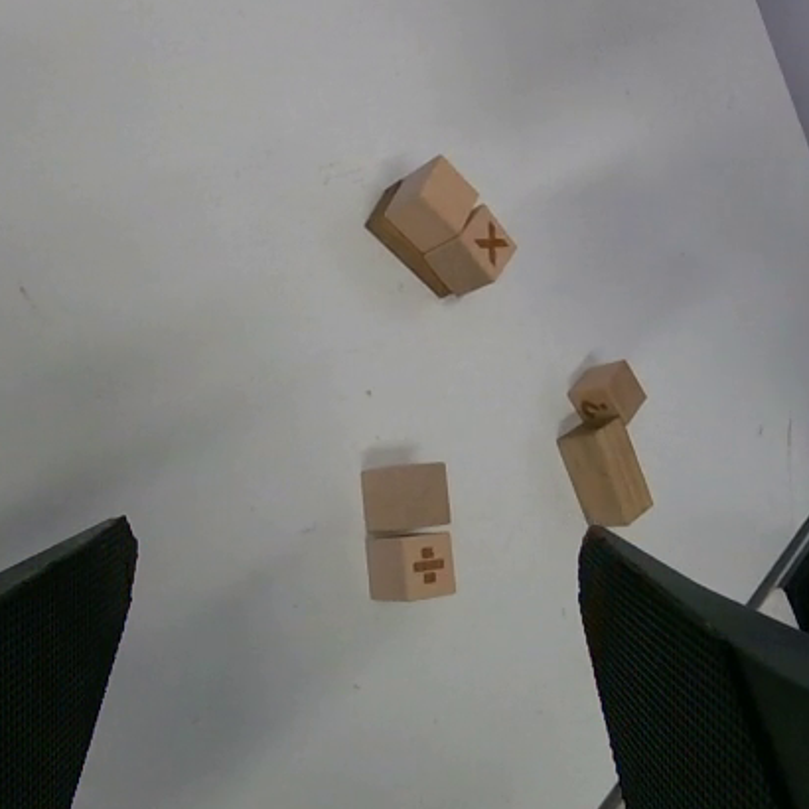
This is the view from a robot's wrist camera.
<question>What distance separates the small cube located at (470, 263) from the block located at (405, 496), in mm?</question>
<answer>About 122mm, straight-line.</answer>
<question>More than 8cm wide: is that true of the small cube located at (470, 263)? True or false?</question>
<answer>false</answer>
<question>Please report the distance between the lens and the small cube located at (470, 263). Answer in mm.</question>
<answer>Close to 388mm.</answer>
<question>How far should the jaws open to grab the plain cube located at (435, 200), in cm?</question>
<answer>About 4.0cm.</answer>
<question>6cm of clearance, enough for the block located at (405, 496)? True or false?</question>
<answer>true</answer>
